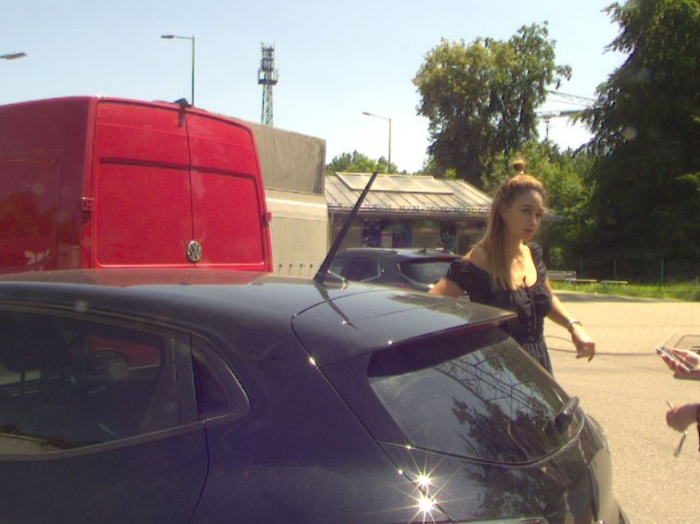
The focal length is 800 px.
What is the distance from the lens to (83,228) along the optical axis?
4.85 m

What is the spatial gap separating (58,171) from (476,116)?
6253 centimetres

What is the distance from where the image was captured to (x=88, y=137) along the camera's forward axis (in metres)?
4.92

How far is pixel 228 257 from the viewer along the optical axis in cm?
577

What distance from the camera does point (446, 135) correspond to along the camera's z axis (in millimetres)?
65372

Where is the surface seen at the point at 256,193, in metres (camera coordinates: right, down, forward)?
(-0.72, -0.51, 6.12)

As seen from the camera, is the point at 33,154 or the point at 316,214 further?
the point at 316,214

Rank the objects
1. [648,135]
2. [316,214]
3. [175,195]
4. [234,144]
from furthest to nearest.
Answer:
[648,135] > [316,214] > [234,144] > [175,195]

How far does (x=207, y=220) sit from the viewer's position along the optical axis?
5613mm

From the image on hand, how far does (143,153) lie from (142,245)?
58cm

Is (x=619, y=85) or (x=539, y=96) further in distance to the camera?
(x=539, y=96)

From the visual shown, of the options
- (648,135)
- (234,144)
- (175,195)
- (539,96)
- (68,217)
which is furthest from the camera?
(539,96)

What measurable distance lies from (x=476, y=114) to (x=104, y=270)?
6197 centimetres

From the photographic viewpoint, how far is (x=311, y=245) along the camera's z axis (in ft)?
30.4

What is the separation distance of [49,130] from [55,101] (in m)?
0.18

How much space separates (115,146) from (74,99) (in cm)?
39

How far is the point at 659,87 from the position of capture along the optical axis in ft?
166

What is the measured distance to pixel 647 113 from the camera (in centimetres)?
4983

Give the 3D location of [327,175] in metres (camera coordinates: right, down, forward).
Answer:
(-0.28, -1.01, 9.71)

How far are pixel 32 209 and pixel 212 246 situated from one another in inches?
47.7

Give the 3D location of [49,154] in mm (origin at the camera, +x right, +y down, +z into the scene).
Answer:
(-1918, -662, 5054)

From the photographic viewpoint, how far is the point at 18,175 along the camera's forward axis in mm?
5204

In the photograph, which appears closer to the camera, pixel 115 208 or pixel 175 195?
pixel 115 208
